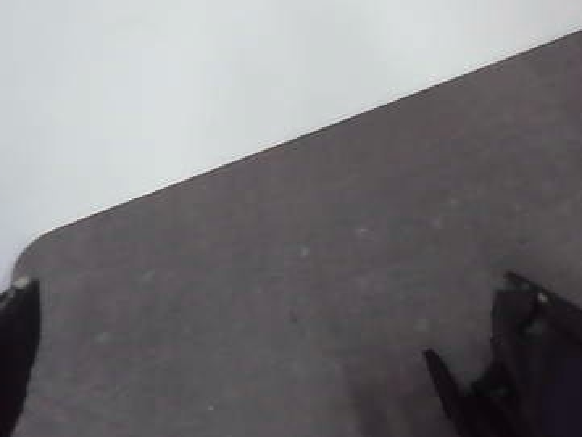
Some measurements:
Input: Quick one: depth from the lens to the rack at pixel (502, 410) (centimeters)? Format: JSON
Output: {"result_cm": 58.5}
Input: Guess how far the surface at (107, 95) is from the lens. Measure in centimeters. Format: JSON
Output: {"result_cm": 86.5}
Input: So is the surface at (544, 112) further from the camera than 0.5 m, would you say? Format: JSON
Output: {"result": true}
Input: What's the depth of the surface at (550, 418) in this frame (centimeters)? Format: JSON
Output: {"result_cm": 11.8}
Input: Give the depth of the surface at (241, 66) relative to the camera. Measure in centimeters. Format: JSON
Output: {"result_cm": 87.1}
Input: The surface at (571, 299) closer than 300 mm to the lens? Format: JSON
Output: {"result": false}
